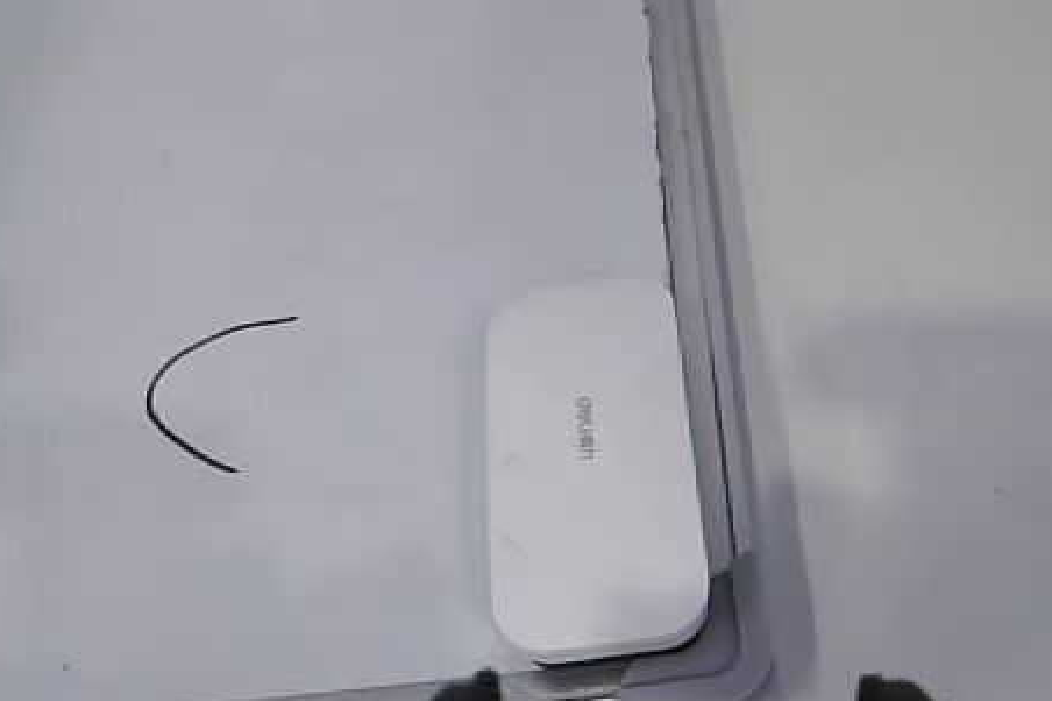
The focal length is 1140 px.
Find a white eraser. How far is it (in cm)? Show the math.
Location: (596, 522)
Edge pixels: (490, 483), (691, 460)
Apparent span = sqrt((691 - 490)^2 + (483 - 460)^2) = 202 px
Physical span ≈ 6.0 cm
Distance from the camera = focal length * physical span / apparent span = 1140 * 6.0 / 202 = 33.9 cm
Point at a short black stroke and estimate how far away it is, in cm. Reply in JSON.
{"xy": [261, 324], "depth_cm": 41.7}
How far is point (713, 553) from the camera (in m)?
0.35
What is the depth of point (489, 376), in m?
0.36
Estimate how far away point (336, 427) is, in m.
0.39
